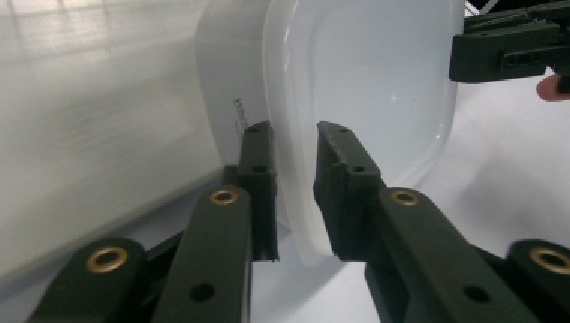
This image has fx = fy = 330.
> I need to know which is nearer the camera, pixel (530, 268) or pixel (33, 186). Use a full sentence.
Out of pixel (530, 268) and pixel (33, 186), closest to the camera is pixel (530, 268).
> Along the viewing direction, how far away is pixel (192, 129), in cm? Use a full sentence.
The range from the camera to pixel (192, 129) is 17.0 cm.
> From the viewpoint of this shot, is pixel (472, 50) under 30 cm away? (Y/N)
Y
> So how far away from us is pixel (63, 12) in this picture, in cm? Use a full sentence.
The distance between the lens and pixel (63, 12) is 18.3 cm.
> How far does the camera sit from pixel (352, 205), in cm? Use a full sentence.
In this image, the depth of pixel (352, 205) is roughly 7.9 cm.
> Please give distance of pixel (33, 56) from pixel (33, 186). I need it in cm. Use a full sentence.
distance from pixel (33, 56) to pixel (33, 186) is roughly 7.6 cm
